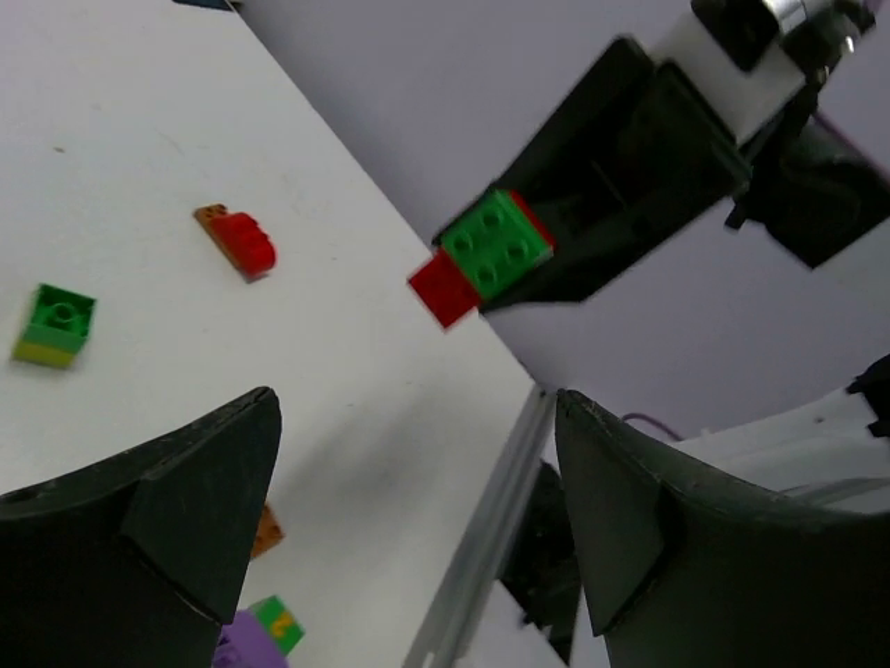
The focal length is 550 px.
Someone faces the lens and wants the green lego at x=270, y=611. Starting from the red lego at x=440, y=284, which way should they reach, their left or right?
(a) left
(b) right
(b)
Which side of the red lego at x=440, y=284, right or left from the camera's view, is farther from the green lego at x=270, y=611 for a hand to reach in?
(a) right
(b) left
(a)
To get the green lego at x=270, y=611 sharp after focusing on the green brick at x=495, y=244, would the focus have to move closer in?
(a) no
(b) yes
(a)
